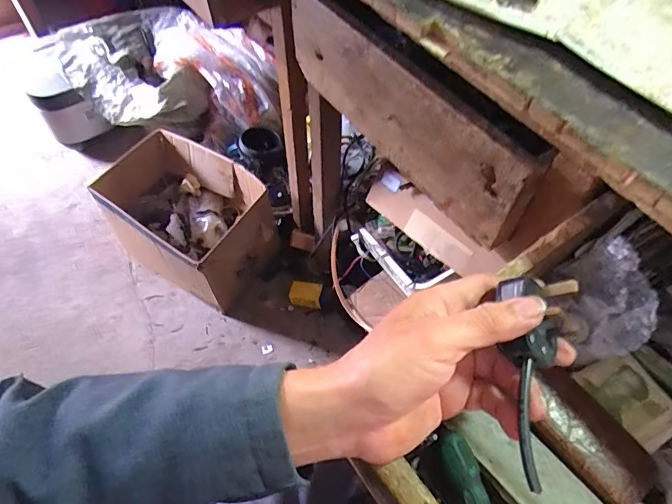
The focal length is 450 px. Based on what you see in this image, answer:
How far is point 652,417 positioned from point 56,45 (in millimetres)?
1571

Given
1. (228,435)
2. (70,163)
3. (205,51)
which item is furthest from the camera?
(70,163)

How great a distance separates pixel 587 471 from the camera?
333 millimetres

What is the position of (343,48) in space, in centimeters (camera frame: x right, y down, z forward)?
(0.9, -24.6, 54.1)

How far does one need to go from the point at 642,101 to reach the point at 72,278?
4.093 feet

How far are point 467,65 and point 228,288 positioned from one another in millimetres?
902

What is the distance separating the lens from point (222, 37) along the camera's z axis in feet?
4.086

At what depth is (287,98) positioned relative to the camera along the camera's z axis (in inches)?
35.04

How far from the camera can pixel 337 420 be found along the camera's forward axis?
24.2 centimetres

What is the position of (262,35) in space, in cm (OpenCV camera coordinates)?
(-22.9, -68.2, 140.4)

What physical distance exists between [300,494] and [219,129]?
3.685 feet

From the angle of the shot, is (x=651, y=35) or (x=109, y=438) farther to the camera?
(x=651, y=35)

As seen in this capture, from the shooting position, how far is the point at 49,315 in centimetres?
110.5

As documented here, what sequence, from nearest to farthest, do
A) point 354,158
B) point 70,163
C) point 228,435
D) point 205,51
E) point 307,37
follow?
point 228,435
point 307,37
point 354,158
point 205,51
point 70,163

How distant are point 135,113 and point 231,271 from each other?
525mm

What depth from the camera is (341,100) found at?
1.947ft

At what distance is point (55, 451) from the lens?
25.7 cm

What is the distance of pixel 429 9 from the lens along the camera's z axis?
1.277 ft

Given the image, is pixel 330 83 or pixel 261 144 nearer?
pixel 330 83

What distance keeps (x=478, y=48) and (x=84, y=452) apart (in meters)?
0.392

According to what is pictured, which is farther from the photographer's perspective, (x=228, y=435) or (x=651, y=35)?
(x=651, y=35)

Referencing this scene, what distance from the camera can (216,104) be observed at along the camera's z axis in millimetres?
1264

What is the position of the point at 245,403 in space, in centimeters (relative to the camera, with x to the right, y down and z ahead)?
(-5.1, 8.5, 25.2)
